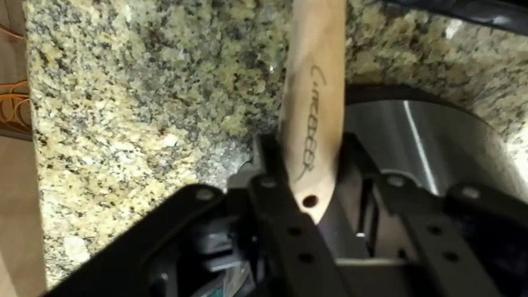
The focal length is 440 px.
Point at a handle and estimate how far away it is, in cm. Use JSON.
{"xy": [314, 88], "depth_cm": 15.9}
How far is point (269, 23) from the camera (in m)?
0.340
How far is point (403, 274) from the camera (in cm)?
9.3
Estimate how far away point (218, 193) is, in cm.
12.2
